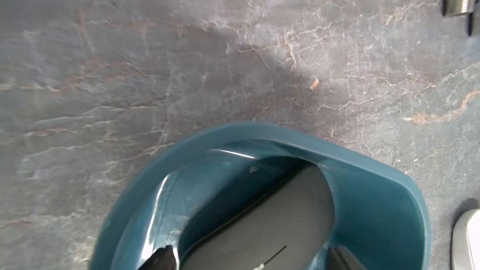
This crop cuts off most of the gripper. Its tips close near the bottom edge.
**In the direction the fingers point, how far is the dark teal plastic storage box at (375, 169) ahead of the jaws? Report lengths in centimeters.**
It's 2.2 cm.

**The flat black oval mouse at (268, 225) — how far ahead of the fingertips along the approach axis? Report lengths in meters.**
Something like 0.032 m.

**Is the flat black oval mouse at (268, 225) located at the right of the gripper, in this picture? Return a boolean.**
True

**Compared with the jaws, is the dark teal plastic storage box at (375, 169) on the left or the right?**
Going by the photo, right.

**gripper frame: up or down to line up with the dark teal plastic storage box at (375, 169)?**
Go up.

